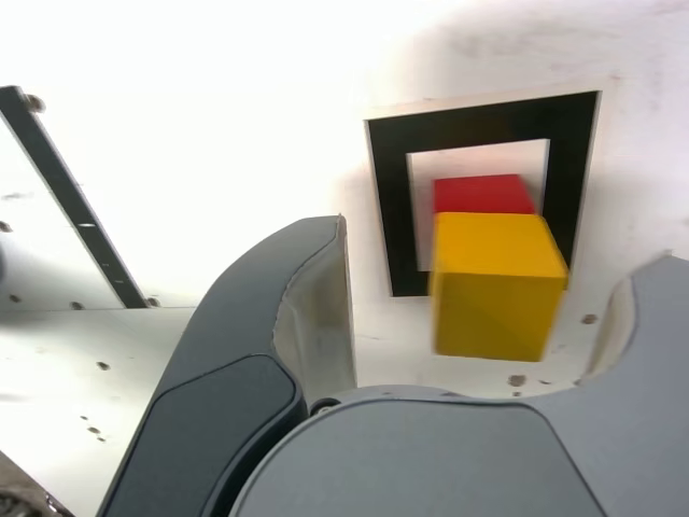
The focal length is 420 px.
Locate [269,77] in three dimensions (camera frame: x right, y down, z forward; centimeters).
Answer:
(-3.2, -8.2, 18.9)

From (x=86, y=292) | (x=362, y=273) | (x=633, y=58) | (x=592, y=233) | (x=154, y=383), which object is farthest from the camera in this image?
(x=154, y=383)

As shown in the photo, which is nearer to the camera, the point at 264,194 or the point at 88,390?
the point at 264,194

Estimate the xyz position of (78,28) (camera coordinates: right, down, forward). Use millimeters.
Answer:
(-120, -105, 189)

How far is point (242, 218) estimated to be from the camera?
0.236m

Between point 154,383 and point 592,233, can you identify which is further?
point 154,383

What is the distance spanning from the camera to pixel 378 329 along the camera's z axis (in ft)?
0.886

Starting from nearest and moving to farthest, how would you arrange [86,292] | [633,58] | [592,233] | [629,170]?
[633,58]
[629,170]
[592,233]
[86,292]

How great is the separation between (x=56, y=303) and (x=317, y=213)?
219 millimetres

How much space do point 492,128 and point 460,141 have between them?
15 mm

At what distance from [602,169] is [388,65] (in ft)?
0.354

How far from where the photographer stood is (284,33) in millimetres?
177

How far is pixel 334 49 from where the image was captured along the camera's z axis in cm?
17.8

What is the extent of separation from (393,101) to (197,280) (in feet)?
0.542

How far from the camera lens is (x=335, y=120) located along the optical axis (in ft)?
0.640

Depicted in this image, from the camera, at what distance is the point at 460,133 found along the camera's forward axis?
0.190 metres

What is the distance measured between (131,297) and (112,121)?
12.7 centimetres

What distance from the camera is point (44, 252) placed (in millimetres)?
276

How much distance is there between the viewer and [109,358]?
1.102 feet

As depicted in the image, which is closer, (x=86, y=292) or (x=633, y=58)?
(x=633, y=58)

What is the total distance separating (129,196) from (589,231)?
9.75 inches

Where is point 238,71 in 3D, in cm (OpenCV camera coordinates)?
(-4.6, -8.5, 18.9)

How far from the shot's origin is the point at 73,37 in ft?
0.629
